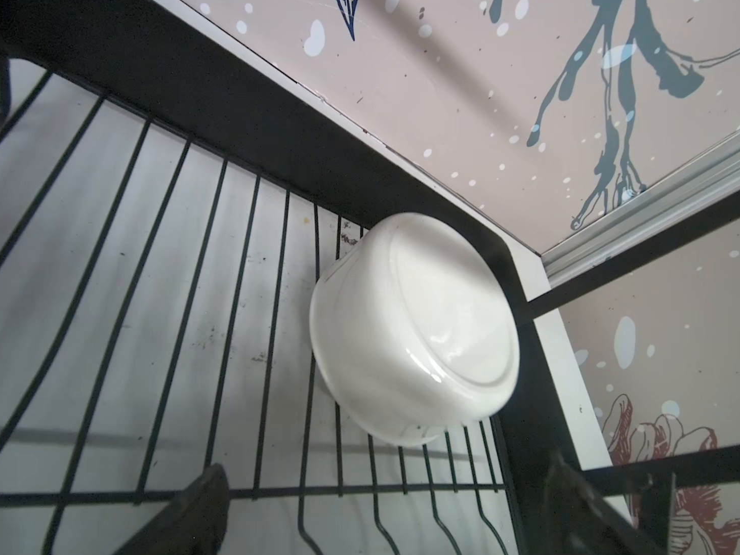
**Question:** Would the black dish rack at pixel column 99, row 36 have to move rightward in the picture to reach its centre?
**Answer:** yes

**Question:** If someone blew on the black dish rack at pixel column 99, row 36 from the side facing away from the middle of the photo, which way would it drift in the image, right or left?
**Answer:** right

